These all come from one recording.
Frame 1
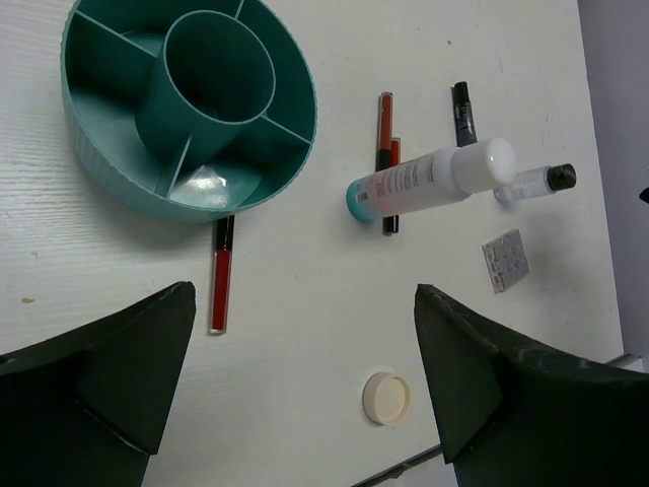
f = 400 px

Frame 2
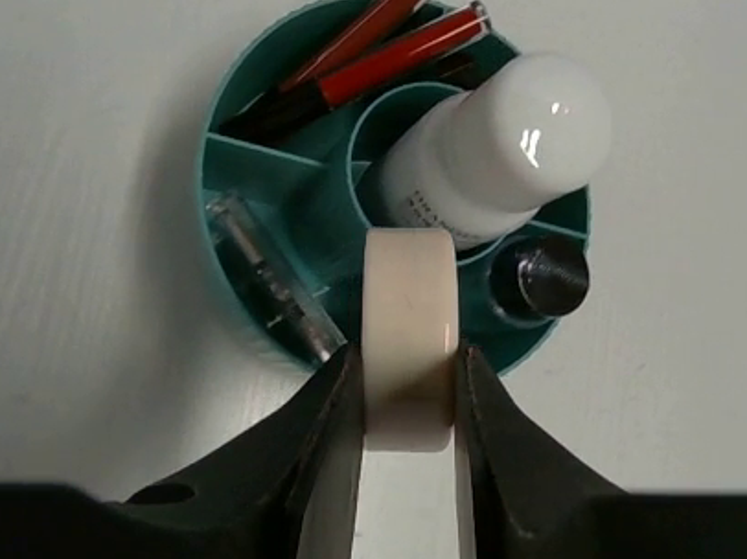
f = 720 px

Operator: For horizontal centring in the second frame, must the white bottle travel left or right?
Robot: left
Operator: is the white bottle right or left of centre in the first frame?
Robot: right
